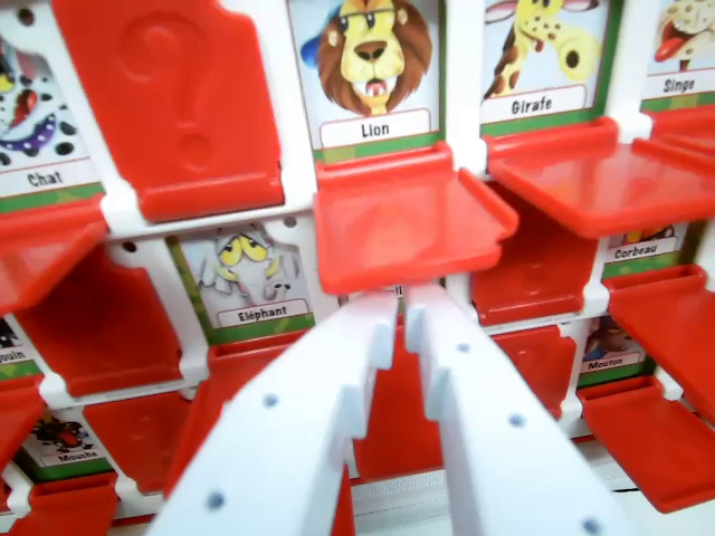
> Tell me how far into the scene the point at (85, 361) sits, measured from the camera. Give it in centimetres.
8.6 cm
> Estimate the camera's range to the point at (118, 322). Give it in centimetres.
8.3 cm
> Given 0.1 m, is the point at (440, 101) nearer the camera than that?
yes
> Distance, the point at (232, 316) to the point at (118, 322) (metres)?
0.023 m
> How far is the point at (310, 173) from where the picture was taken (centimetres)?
7.2 cm
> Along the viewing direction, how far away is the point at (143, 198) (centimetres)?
6.8 cm
